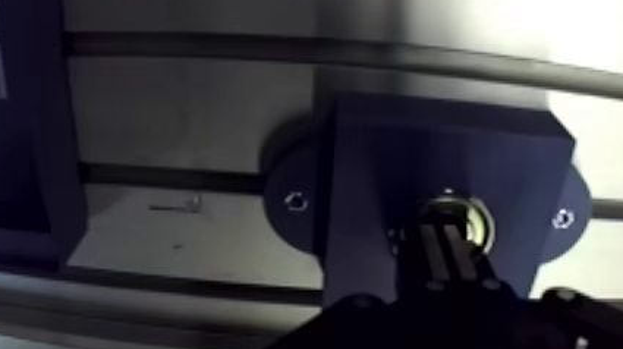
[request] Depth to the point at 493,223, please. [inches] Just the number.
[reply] 6.8
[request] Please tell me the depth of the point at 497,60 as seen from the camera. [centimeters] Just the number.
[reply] 17.9
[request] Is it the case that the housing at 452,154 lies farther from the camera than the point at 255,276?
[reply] No
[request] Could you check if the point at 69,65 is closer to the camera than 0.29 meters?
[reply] Yes
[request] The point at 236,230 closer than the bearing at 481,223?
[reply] No
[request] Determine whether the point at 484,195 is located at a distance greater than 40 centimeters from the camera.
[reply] No
